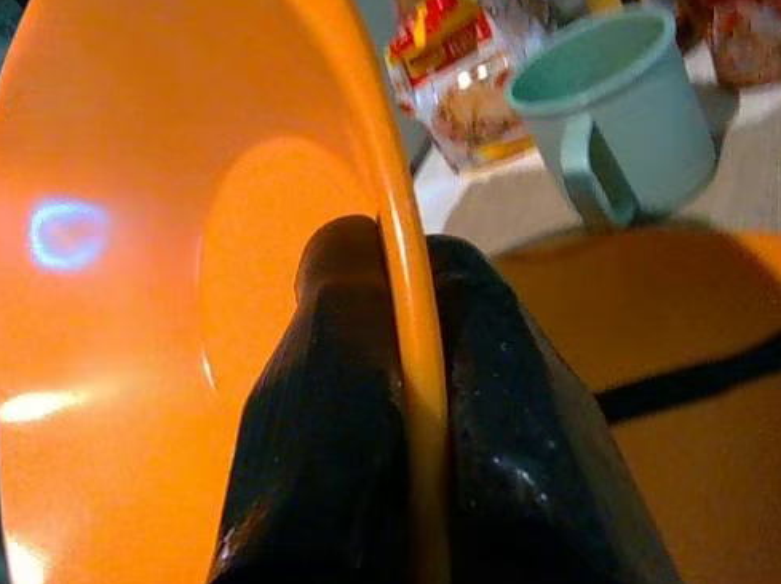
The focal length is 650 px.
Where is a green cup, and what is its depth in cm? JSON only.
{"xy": [607, 102], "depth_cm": 27.4}
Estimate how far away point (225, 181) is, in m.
0.170
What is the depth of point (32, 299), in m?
0.203
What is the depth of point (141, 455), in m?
0.191
